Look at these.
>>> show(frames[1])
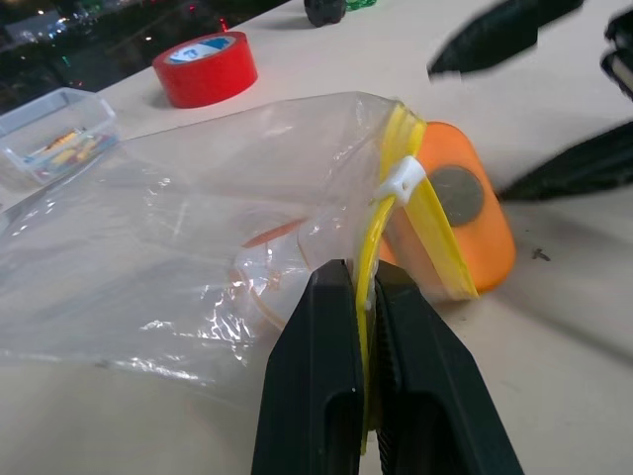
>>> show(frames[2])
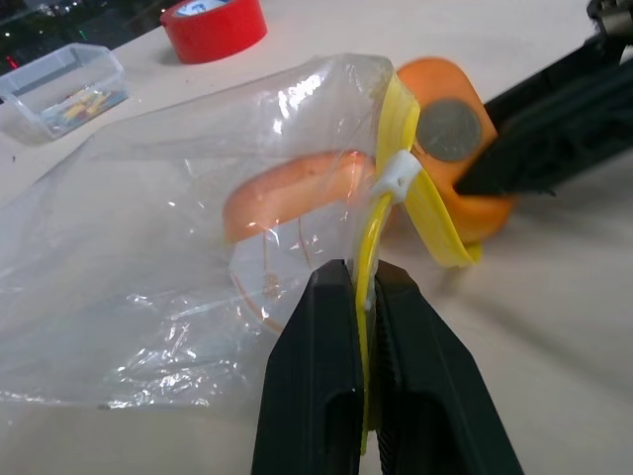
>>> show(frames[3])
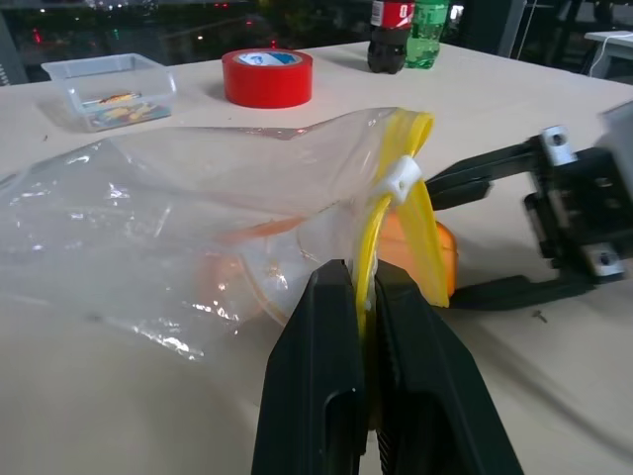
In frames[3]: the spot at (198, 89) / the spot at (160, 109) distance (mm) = 107
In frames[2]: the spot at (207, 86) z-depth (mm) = 365
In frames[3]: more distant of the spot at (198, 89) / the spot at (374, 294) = spot at (198, 89)
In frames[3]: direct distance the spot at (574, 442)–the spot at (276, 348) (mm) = 139
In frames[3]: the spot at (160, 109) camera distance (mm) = 399
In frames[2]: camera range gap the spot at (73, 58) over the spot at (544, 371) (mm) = 295
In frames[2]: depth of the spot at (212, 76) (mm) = 382
